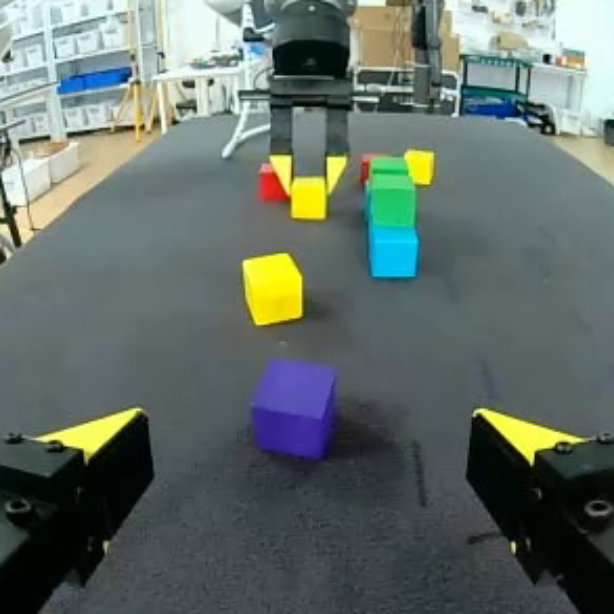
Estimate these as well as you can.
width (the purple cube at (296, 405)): 33 millimeters.
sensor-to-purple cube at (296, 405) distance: 169 millimeters.
